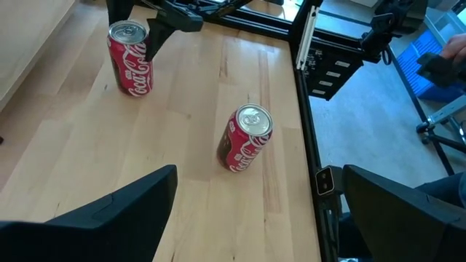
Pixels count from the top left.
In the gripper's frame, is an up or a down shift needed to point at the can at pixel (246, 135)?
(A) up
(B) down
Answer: B
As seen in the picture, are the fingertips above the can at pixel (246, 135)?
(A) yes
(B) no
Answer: B
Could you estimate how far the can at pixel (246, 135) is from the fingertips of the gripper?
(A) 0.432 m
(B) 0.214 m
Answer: B
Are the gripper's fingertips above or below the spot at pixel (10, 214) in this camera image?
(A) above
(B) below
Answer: A
